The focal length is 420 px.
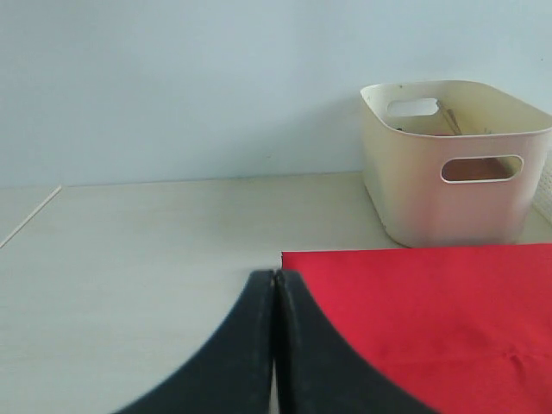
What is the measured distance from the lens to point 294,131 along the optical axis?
2.203ft

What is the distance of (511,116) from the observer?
530mm

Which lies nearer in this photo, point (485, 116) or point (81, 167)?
point (485, 116)

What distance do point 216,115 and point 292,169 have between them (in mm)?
152

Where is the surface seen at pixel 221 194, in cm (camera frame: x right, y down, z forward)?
(-8.3, 1.0, 65.4)

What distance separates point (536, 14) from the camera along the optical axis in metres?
0.599

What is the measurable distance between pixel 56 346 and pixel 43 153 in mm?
389

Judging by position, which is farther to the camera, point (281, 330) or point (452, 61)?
point (452, 61)

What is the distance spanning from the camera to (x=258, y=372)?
0.228 ft

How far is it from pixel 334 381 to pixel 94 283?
1.512ft

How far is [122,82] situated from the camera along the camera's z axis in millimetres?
629

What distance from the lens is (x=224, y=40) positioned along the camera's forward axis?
0.605 metres

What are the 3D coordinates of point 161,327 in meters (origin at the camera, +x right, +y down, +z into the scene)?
(-0.107, 0.132, 0.403)

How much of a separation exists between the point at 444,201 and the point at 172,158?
42.4 centimetres

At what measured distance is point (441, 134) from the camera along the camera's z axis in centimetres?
64.7

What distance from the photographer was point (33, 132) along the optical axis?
0.663 m
